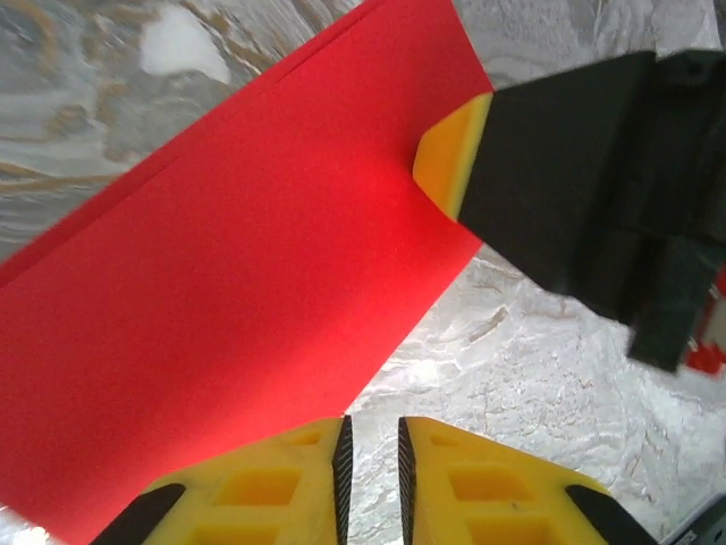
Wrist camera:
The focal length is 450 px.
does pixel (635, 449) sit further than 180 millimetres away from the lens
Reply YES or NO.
YES.
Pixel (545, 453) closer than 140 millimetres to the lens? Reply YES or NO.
NO.
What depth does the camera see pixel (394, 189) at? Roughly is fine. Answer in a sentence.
The camera depth at pixel (394, 189) is 153 millimetres.
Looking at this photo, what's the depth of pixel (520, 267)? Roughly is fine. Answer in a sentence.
The estimated depth of pixel (520, 267) from the camera is 114 millimetres.
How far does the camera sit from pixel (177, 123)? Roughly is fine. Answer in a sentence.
From where the picture was taken, pixel (177, 123) is about 115 millimetres away.
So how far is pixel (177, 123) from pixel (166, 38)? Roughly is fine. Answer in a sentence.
The 3D distance between pixel (177, 123) and pixel (166, 38) comes to 21 millimetres.
